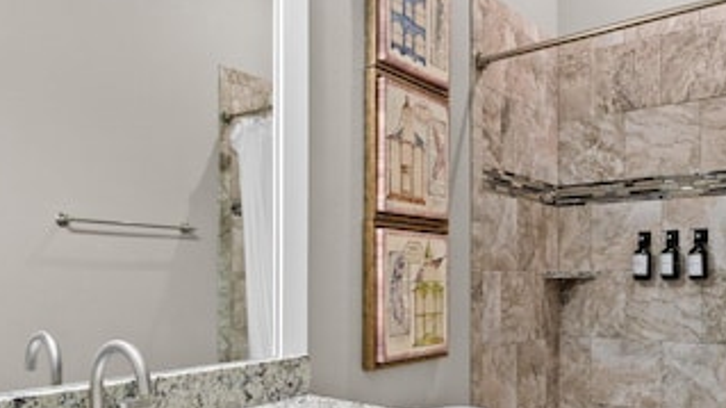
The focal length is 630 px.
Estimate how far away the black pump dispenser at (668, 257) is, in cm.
253.5
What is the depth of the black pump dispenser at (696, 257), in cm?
247.7
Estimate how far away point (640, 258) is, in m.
2.61
